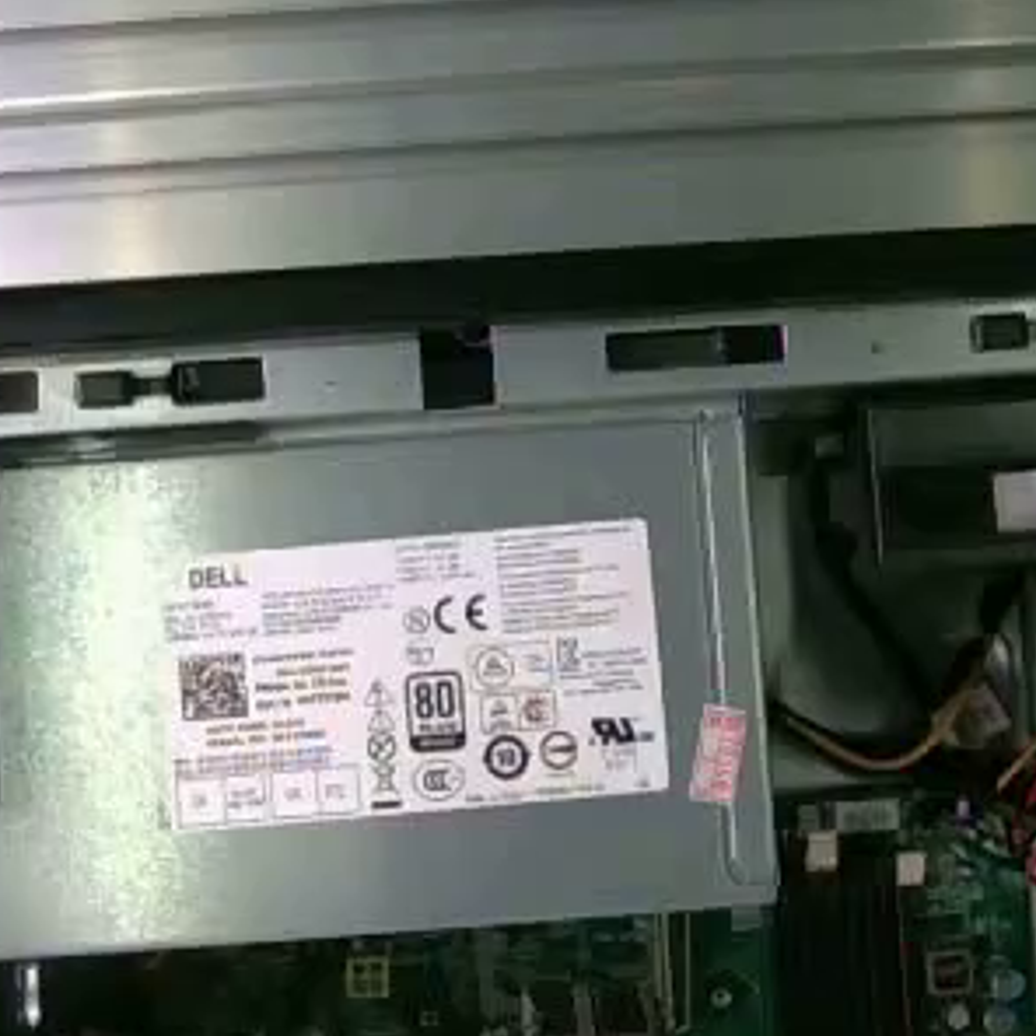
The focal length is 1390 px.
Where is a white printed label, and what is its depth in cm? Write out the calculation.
Pixel: (442, 670)
Opposite edges: (169, 696), (654, 655)
Size in the image = sqrt((654 - 169)^2 + (696 - 655)^2) = 487 px
Actual size: about 7.5 cm
Distance from the camera = focal length * actual size / size in the image = 1390 * 7.5 / 487 = 21.4 cm
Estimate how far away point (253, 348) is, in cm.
20.7
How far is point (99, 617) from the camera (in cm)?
21.4
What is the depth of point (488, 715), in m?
0.215
